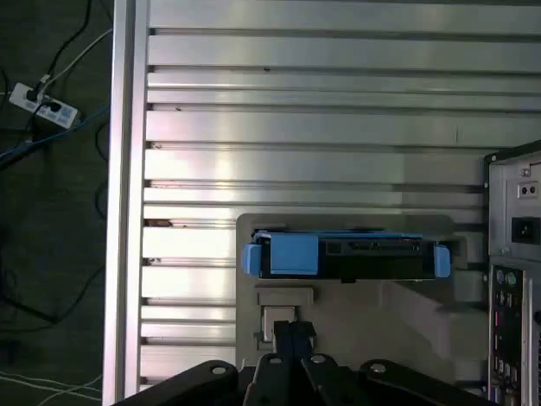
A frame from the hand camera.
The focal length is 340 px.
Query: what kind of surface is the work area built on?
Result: It's a silvery metal tabletop with long parallel slots.
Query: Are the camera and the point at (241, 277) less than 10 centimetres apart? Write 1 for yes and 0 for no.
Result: 0
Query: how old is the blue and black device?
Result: Can't tell from a photo.
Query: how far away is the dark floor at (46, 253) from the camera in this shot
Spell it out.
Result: One hundred seventeen centimetres.
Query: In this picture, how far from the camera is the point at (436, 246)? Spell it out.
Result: Nineteen centimetres.
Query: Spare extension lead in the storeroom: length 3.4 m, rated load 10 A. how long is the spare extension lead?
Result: The spare extension lead is 3.4 m long.
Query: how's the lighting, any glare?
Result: Dim overall, with bright glare on the metal.
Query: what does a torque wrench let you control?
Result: How tightly a fastener is turned.
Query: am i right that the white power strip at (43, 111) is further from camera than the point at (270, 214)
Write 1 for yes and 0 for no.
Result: 1
